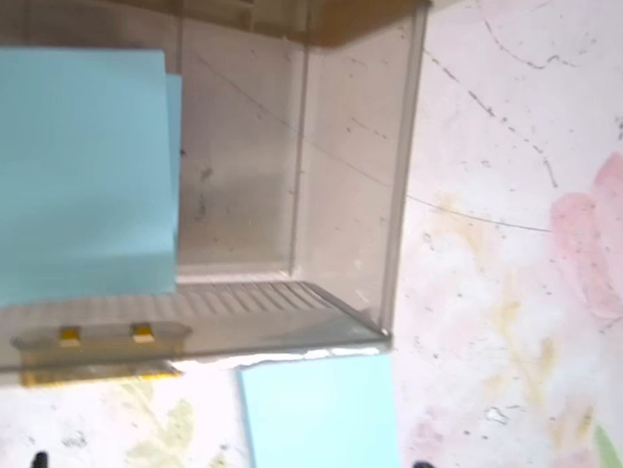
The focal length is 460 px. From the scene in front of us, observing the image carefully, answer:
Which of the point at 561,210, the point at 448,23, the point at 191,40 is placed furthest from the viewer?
the point at 561,210

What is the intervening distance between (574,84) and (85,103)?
0.880 ft

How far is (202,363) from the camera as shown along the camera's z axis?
0.134m

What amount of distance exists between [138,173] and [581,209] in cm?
26.3

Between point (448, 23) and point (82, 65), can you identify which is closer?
point (82, 65)

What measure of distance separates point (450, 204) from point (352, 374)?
0.324ft

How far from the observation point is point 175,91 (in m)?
0.167

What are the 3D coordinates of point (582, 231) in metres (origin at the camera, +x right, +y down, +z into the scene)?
(0.156, -0.002, 0.308)

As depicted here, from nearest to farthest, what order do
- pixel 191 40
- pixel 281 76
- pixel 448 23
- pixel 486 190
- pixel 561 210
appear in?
pixel 191 40 < pixel 281 76 < pixel 448 23 < pixel 486 190 < pixel 561 210

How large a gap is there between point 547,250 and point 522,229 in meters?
0.024

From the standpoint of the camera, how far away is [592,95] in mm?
298

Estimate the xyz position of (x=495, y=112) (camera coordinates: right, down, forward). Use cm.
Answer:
(9.4, -6.1, 26.7)

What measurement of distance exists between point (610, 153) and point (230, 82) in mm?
238

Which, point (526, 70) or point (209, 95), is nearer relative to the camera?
point (209, 95)

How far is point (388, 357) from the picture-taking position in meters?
0.242

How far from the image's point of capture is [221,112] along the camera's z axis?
19.7 centimetres

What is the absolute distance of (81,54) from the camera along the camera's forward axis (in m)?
0.135

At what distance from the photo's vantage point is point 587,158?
30.2cm

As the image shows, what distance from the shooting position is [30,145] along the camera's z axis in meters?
0.135

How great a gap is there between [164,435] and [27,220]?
0.370ft

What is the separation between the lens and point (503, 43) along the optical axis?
264 mm

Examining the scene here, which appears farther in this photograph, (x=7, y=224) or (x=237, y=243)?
(x=237, y=243)

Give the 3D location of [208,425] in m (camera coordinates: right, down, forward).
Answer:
(-0.050, 0.084, 0.211)
